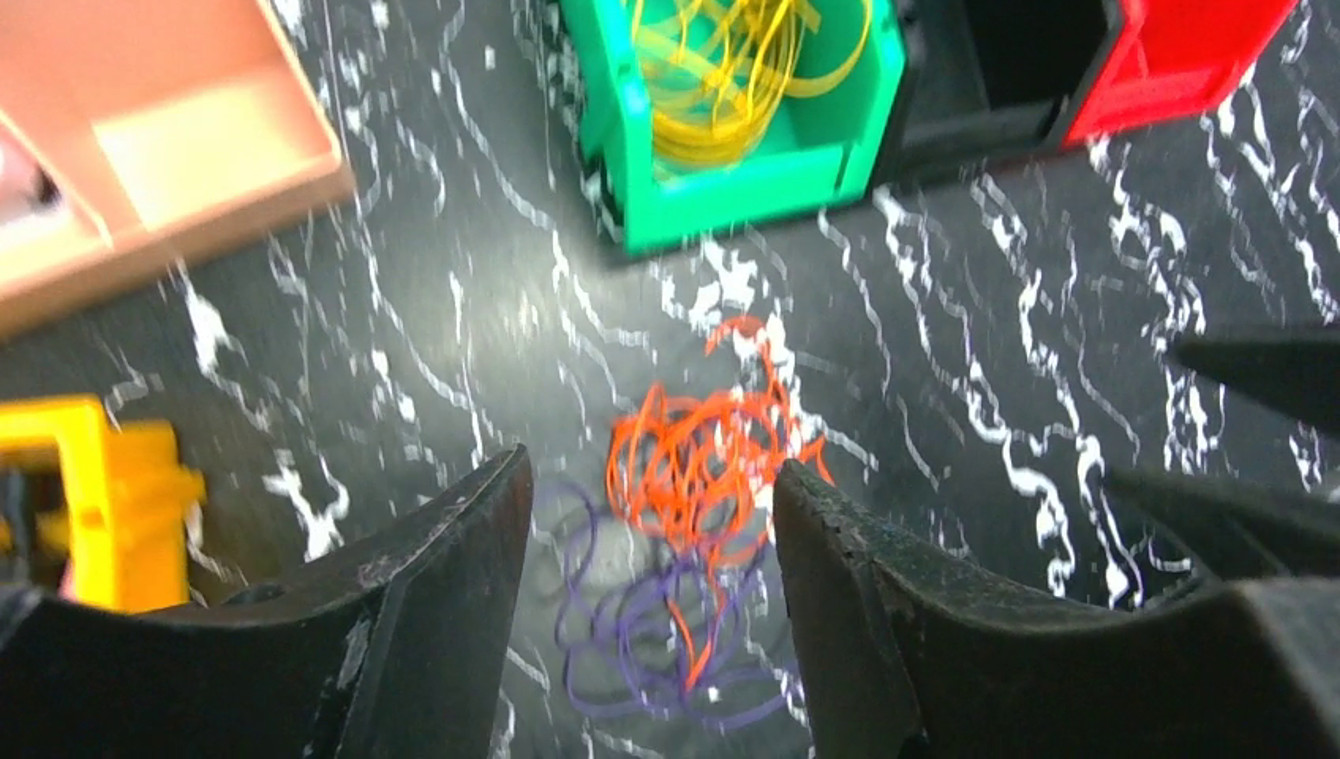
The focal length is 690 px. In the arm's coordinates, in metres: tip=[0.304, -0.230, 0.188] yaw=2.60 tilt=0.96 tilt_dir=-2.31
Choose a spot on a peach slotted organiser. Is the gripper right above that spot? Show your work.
Peach slotted organiser: pixel (160, 109)
Spot straight below the gripper: (548, 445)
Offset right in the picture ≈ -0.159 m
Offset up in the picture ≈ 0.134 m
Picture right, in the arm's axes = (cos(yaw), sin(yaw)) = (cos(2.60), sin(2.60)) = (-0.857, 0.516)
Picture up, in the arm's axes = (-sin(yaw), cos(yaw)) = (-0.516, -0.857)
Move = offset right × picture right + offset up × picture up = -0.159 × (-0.857, 0.516) + 0.134 × (-0.516, -0.857) = (0.067, -0.197) m
Target = tip + move = (0.304, -0.230) + (0.067, -0.197) = (0.371, -0.427) m
Distance to move = √(0.067² + (-0.197)²) = 0.208 m
Lined up (within 0.02 m)? 0.208 ≥ 0.02, so no
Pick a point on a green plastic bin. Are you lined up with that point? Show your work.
Green plastic bin: pixel (806, 166)
Spot straight below the gripper: (548, 445)
Offset right in the picture ≈ 0.105 m
Offset up in the picture ≈ 0.123 m
Picture right, in the arm's axes = (cos(yaw), sin(yaw)) = (cos(2.60), sin(2.60)) = (-0.857, 0.516)
Picture up, in the arm's axes = (-sin(yaw), cos(yaw)) = (-0.516, -0.857)
Move = offset right × picture right + offset up × picture up = 0.105 × (-0.857, 0.516) + 0.123 × (-0.516, -0.857) = (-0.153, -0.051) m
Target = tip + move = (0.304, -0.230) + (-0.153, -0.051) = (0.151, -0.281) m
Distance to move = √((-0.153)² + (-0.051)²) = 0.161 m
Lined up (within 0.02 m)? 0.161 ≥ 0.02, so no
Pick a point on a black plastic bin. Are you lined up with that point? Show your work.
Black plastic bin: pixel (1007, 56)
Spot straight below the gripper: (548, 445)
Offset right in the picture ≈ 0.232 m
Offset up in the picture ≈ 0.204 m
Picture right, in the arm's axes = (cos(yaw), sin(yaw)) = (cos(2.60), sin(2.60)) = (-0.857, 0.516)
Picture up, in the arm's axes = (-sin(yaw), cos(yaw)) = (-0.516, -0.857)
Move = offset right × picture right + offset up × picture up = 0.232 × (-0.857, 0.516) + 0.204 × (-0.516, -0.857) = (-0.304, -0.055) m
Target = tip + move = (0.304, -0.230) + (-0.304, -0.055) = (0.000, -0.285) m
Distance to move = √((-0.304)² + (-0.055)²) = 0.309 m
Lined up (within 0.02 m)? 0.309 ≥ 0.02, so no
